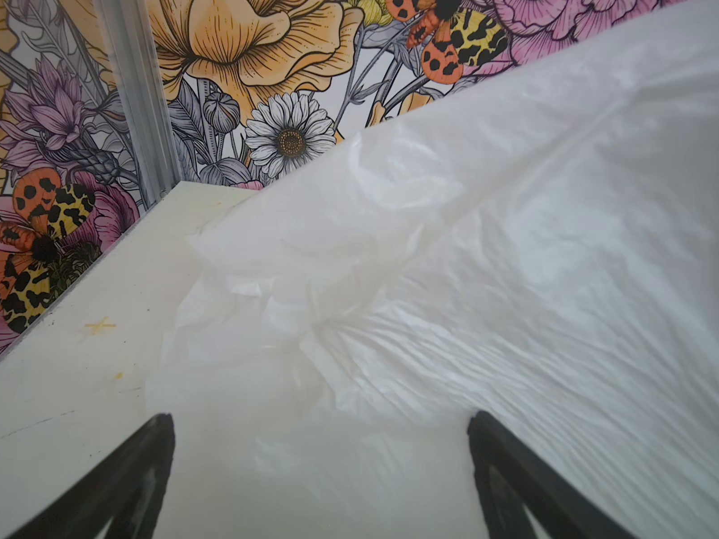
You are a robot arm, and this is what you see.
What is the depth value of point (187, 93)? 37.4 cm
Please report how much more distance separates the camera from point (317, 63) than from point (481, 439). 26.9 cm
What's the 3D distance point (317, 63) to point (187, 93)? 17.9 cm
